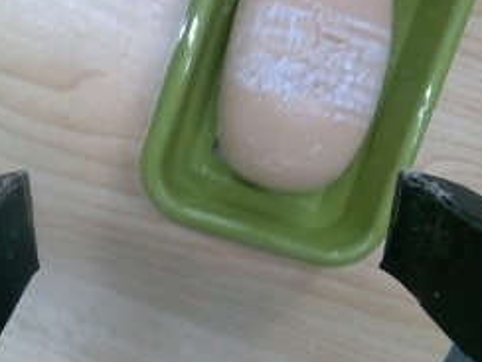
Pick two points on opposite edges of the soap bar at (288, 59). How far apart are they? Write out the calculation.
True span ≈ 5.5 cm
Endpoints: (228, 44), (381, 83)
Span in the image = √((381 - 228)² + (83 - 44)²) = 158 px
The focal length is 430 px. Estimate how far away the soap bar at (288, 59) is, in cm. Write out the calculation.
Distance from the camera = focal length · true span / span in the image = 430 · 5.5 / 158 = 15.0 cm
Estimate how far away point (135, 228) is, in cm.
18.6
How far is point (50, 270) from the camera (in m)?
0.188
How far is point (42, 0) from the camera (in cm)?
17.3
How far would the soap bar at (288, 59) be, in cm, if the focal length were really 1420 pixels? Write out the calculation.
Distance from the camera = focal length · true span / span in the image = 1420 · 5.5 / 158 = 49.4 cm
